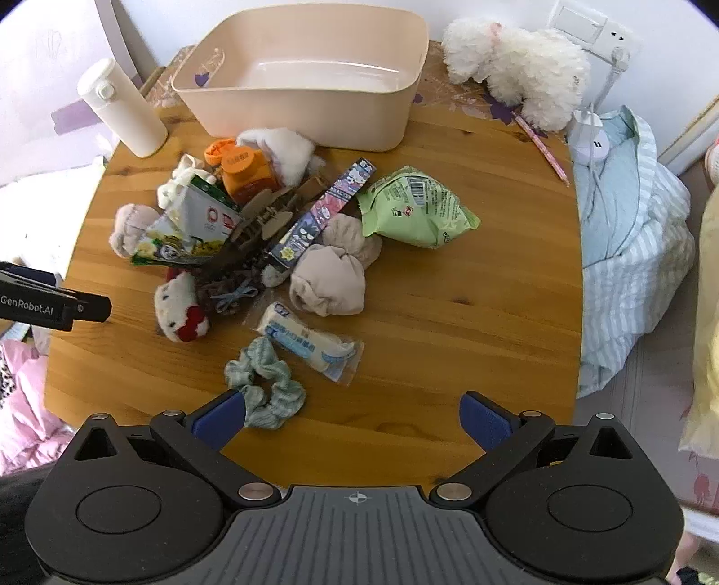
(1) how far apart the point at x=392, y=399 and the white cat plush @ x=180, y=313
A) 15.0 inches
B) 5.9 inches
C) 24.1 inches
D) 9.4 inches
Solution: D)
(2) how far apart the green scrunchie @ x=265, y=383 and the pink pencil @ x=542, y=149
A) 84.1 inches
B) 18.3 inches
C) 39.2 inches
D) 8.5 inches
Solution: B)
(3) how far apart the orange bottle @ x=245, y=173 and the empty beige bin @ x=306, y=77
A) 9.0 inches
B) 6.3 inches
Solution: A)
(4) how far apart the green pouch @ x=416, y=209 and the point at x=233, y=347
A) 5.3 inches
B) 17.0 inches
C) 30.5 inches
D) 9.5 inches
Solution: D)
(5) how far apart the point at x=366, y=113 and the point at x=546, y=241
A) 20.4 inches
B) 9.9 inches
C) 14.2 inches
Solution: B)
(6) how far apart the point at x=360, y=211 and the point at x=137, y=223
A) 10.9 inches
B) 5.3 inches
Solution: A)
